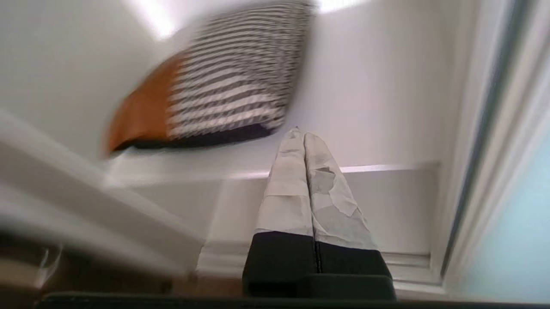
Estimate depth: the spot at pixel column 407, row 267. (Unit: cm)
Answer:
70.0 centimetres
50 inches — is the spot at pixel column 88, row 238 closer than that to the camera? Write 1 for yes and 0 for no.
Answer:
1
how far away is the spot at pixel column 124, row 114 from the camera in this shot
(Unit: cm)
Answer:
51.6 centimetres
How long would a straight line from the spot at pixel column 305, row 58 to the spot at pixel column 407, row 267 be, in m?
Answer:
0.572 metres
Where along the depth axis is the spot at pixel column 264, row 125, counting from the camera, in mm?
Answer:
412 millimetres
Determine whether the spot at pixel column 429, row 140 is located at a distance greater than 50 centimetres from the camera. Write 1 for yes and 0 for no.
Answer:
0
